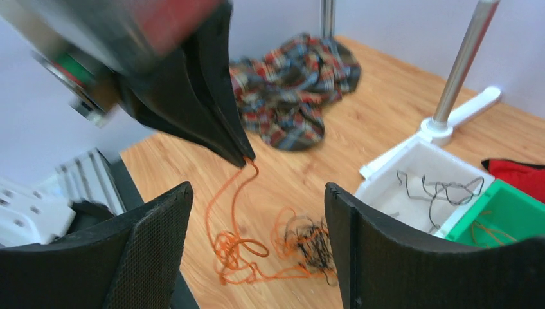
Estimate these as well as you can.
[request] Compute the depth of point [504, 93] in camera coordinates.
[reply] Roughly 57.2 centimetres.
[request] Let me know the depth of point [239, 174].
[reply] Roughly 54.4 centimetres.
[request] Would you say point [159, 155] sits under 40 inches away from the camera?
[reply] Yes.
